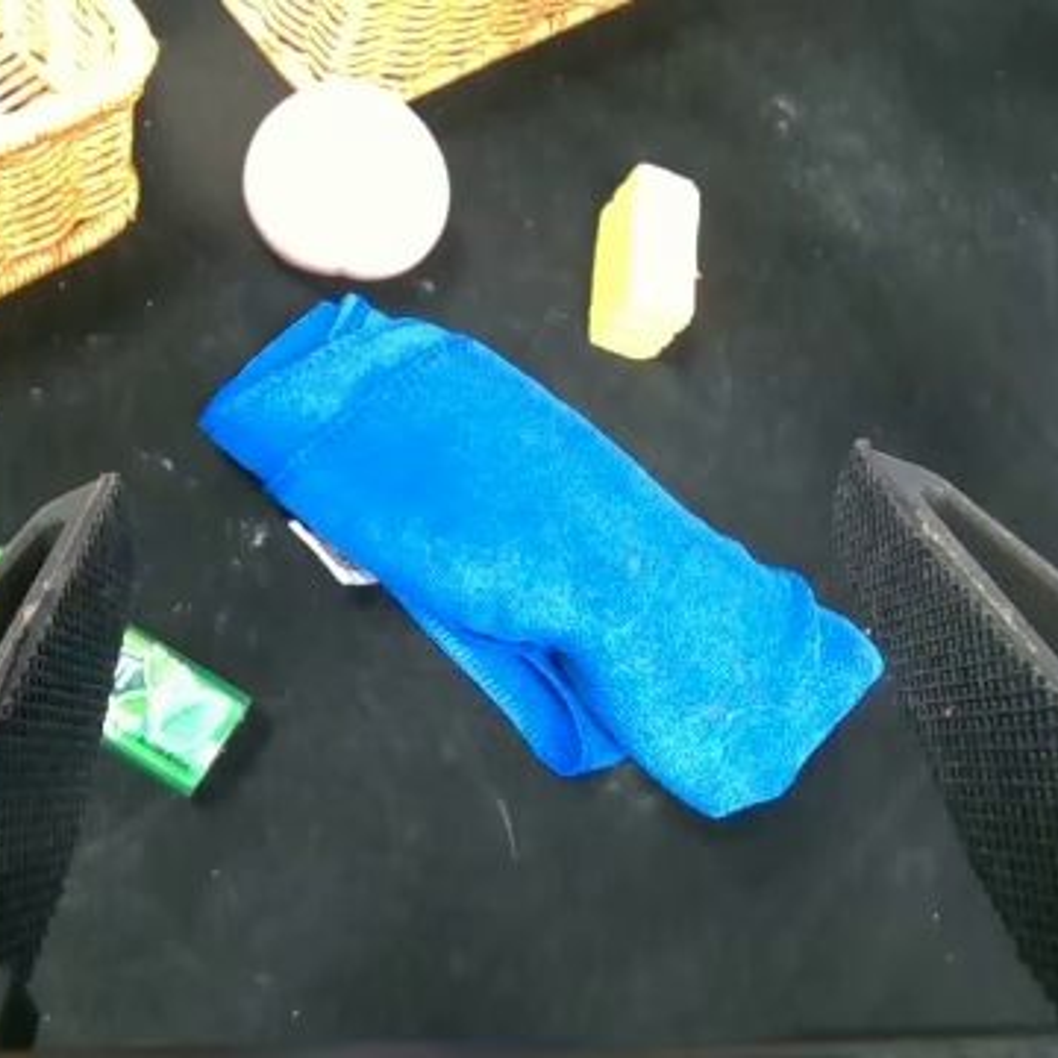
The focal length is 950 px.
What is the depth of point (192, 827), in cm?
26.0
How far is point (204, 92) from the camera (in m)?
0.35
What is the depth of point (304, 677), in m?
0.28
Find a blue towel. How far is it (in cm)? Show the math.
Position in the image: (656, 650)
Edges: (274, 344), (795, 771)
Apparent size = sqrt((795 - 274)^2 + (771 - 344)^2) = 674 px
Real size ≈ 19.7 cm
Depth = focal length * real size / apparent size = 950 * 19.7 / 674 = 27.8 cm
